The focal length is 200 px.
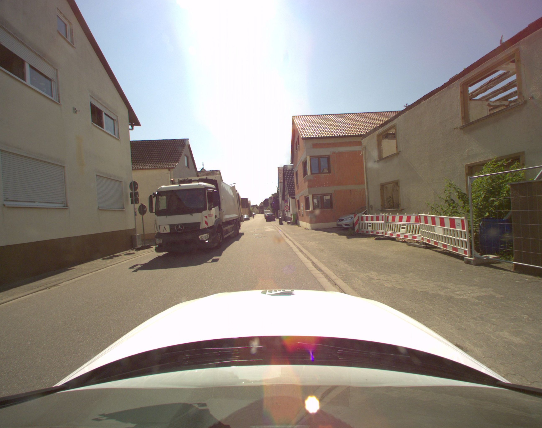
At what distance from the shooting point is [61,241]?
7061mm

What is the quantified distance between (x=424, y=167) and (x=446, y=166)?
0.89 m

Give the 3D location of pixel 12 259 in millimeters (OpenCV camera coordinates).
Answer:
(-7203, 1249, 5557)

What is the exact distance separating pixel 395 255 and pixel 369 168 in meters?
6.60

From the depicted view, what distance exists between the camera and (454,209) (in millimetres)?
6157

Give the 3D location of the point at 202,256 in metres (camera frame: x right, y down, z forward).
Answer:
(-2.73, 1.65, 7.64)

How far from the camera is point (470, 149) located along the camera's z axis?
6248 mm

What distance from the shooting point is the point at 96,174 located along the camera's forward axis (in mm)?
8996

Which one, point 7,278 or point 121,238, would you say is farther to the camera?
point 121,238

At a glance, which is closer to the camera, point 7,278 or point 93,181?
point 7,278

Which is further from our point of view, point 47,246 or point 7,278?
point 47,246

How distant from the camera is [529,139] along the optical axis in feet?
16.3

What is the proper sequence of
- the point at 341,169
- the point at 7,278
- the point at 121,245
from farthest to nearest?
the point at 341,169
the point at 121,245
the point at 7,278

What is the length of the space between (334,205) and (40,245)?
50.6ft

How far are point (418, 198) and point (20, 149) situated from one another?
13572mm

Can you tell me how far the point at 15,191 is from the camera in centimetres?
582

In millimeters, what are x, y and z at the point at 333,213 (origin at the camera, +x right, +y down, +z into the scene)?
(4600, 46, 15880)

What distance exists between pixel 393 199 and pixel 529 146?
22.0ft

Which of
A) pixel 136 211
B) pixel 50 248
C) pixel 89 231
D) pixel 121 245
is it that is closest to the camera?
pixel 50 248

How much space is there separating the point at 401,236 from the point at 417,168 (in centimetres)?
280

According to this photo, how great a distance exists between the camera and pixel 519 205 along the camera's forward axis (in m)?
3.85

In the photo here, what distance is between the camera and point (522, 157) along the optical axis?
16.7 feet

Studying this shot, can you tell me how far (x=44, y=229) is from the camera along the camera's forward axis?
6.47 meters
